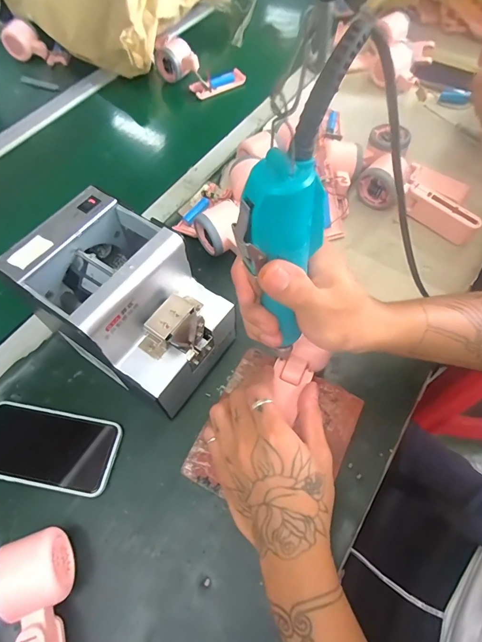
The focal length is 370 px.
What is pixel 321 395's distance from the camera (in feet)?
1.214

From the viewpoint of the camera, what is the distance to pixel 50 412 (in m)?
0.396

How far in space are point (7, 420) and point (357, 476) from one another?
37.1 centimetres

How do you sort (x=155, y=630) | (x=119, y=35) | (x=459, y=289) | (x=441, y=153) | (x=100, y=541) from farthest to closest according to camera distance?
(x=119, y=35), (x=441, y=153), (x=459, y=289), (x=100, y=541), (x=155, y=630)

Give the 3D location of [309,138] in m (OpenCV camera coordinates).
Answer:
(0.033, -0.087, 0.176)

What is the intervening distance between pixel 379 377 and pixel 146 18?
2.506ft

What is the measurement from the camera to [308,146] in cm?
17.8

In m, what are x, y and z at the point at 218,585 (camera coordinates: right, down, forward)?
(-0.020, 0.240, 0.329)

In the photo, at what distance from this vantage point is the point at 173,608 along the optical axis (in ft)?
1.057

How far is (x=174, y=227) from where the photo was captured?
51.9 cm

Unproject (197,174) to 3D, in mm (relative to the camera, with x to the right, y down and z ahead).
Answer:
(-68, -230, 582)

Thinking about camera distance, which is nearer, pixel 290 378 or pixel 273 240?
pixel 273 240

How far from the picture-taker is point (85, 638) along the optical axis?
1.011 ft

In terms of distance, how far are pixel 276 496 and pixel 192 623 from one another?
0.500ft

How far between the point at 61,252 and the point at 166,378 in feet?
0.500

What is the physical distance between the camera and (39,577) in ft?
0.949

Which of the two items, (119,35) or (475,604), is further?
(119,35)

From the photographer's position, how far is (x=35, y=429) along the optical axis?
0.389 metres

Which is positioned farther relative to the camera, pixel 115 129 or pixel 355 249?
pixel 115 129

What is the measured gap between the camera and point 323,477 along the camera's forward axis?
29.1cm

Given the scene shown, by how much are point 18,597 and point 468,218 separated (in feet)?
2.024

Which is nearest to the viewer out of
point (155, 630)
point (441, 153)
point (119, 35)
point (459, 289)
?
point (155, 630)

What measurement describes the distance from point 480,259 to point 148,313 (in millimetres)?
440
